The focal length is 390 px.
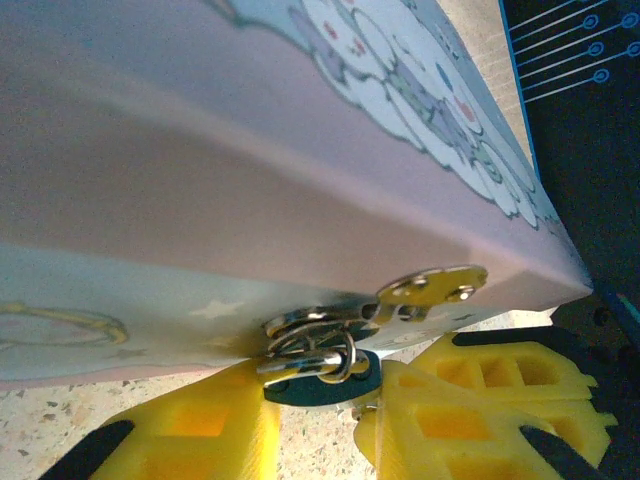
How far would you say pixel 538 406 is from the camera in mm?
107

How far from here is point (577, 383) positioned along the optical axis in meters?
0.110

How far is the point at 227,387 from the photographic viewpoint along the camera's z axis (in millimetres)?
76

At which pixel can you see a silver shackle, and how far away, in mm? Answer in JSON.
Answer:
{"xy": [312, 363], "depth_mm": 75}

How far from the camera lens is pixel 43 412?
10.2 cm

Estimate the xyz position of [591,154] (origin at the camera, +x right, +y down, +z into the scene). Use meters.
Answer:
(0.390, -0.122, 0.553)

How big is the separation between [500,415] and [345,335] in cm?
3.0

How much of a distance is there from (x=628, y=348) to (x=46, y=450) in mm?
172

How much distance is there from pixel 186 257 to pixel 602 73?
66.9 centimetres

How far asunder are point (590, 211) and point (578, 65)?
0.208 meters

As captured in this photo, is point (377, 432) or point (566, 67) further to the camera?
point (566, 67)

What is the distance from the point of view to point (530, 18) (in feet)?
1.871

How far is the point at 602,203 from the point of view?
21.83 inches

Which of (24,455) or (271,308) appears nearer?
(271,308)

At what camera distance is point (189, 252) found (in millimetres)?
45

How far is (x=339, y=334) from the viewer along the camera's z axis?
77 mm

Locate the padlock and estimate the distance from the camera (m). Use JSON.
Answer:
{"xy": [318, 386], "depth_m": 0.081}

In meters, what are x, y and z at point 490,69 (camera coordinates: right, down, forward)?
(0.202, -0.201, 0.456)
